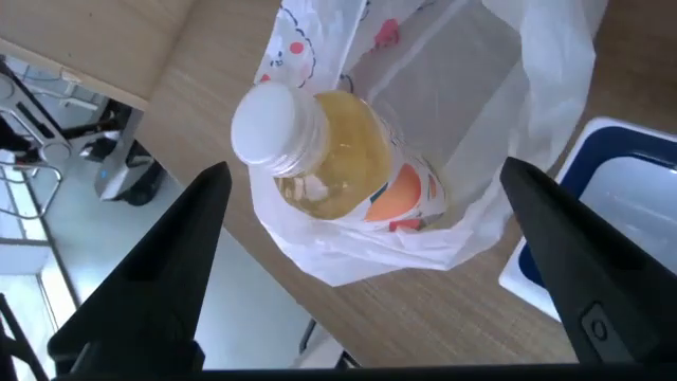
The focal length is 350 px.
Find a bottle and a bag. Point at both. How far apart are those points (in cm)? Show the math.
Bottle: pixel (353, 179), depth ≈ 16.8 cm
Bag: pixel (469, 69), depth ≈ 27.8 cm
Difference across the image ≈ 13.5 cm
Depth difference = 27.8 - 16.8 = 11.0 cm
Distance = sqrt(difference across the image^2 + depth difference^2) = sqrt(13.5^2 + 11.0^2) = 17.4 cm
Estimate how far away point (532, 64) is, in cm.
20.7
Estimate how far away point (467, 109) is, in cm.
27.1
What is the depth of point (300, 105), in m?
0.143
